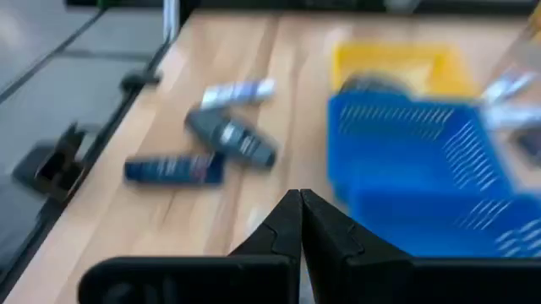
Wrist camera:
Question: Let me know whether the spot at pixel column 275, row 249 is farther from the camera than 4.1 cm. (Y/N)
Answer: Y.

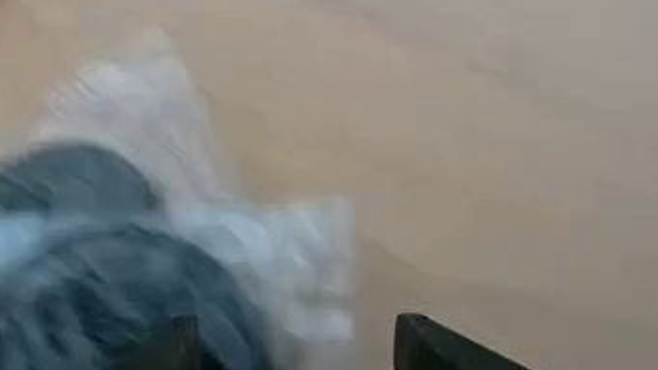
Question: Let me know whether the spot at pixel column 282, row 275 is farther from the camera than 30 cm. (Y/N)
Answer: N.

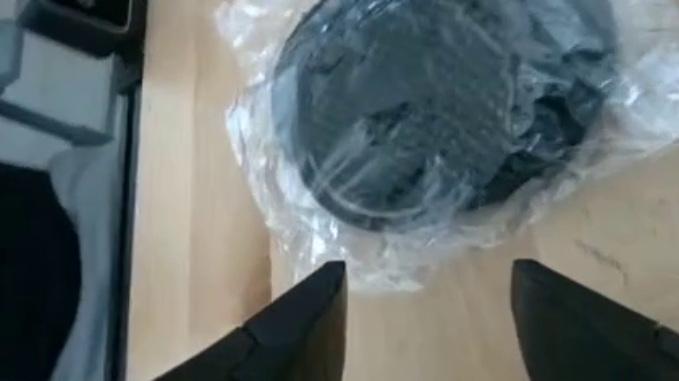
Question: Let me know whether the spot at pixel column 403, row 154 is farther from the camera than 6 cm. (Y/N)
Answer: Y.

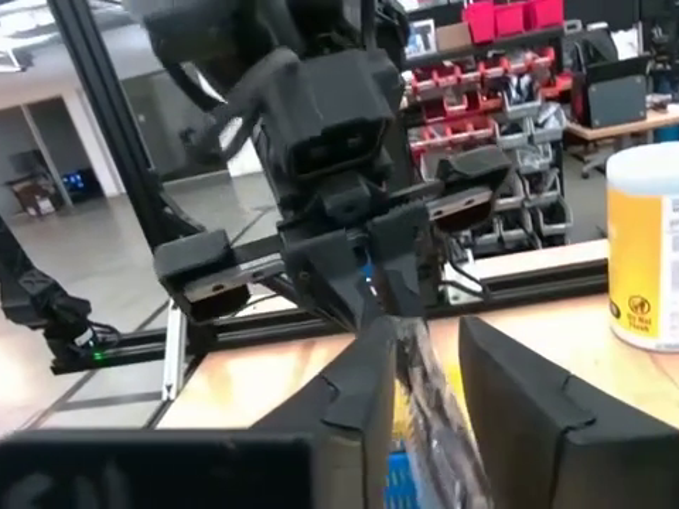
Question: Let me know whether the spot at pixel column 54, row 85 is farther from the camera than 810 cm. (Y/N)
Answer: N.

